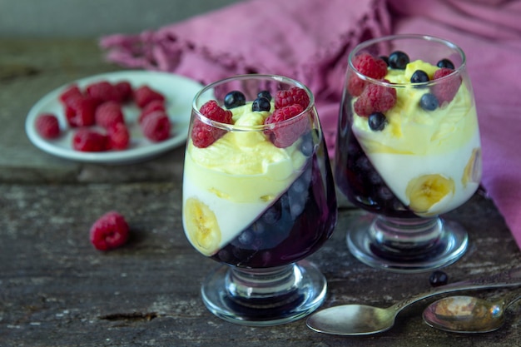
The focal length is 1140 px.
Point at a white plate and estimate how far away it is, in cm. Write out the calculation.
Position in the image: (138, 142)
Edge pixels: (28, 136), (200, 89)
Size in pixels = √((200 − 28)² + (136 − 89)²) = 178 px
Actual size ≈ 12.4 cm
Distance from the camera = focal length × actual size ÷ size in pixels = 1140 × 12.4 ÷ 178 = 79.4 cm
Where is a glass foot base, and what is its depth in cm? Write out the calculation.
Position in the image: (265, 294)
Edge pixels: (203, 297), (325, 290)
Size in pixels = √((325 − 203)² + (297 − 290)²) = 122 px
Actual size ≈ 6.3 cm
Distance from the camera = focal length × actual size ÷ size in pixels = 1140 × 6.3 ÷ 122 = 58.9 cm
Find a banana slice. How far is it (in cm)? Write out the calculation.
Position in the image: (201, 226)
Edge pixels: (191, 198), (212, 254)
Size in pixels = √((212 − 191)² + (254 − 198)²) = 60 px
Actual size ≈ 2.9 cm
Distance from the camera = focal length × actual size ÷ size in pixels = 1140 × 2.9 ÷ 60 = 55.1 cm
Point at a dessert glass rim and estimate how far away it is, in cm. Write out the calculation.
Position in the image: (257, 126)
Edge pixels: (191, 107), (314, 97)
Size in pixels = √((314 − 191)² + (107 − 97)²) = 123 px
Actual size ≈ 5.9 cm
Distance from the camera = focal length × actual size ÷ size in pixels = 1140 × 5.9 ÷ 123 = 54.7 cm
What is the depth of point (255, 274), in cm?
58.9
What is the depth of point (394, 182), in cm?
58.1
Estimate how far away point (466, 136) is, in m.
0.577
